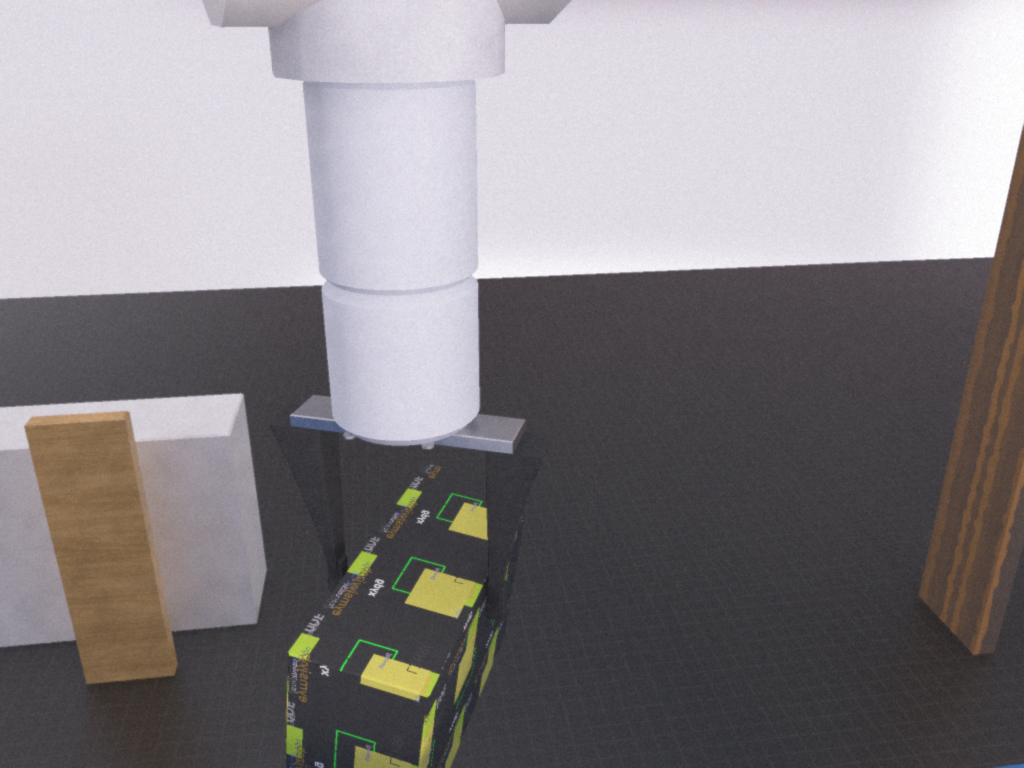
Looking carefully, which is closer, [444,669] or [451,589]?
[444,669]

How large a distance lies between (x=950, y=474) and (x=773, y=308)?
2056mm

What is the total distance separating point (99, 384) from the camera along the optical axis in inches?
119.47

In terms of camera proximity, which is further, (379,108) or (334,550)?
(334,550)

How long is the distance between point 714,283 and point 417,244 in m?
3.953

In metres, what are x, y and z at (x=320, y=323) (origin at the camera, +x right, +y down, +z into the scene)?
(-0.783, -0.247, 3.612)

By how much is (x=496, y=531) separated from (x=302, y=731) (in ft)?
0.365

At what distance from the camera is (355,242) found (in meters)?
0.318

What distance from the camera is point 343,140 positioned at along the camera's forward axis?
0.998ft

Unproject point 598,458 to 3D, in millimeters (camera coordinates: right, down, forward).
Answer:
(249, 214, 2539)

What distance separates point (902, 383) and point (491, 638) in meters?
2.916

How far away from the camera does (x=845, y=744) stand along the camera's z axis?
155.9 cm

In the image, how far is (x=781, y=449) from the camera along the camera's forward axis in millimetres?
2590

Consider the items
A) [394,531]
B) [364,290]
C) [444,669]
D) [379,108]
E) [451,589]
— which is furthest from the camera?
[394,531]

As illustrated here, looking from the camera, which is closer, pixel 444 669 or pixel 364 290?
pixel 364 290

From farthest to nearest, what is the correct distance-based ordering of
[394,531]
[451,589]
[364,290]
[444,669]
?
[394,531], [451,589], [444,669], [364,290]

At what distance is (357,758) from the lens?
0.352 meters

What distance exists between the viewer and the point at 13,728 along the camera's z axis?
62.77 inches

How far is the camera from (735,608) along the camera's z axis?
1909 millimetres

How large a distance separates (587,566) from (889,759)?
74.4 cm

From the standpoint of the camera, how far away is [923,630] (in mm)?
1842

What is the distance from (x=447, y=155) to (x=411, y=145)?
0.57 inches

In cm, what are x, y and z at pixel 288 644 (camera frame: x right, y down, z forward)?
(-45.6, 53.2, 180.3)
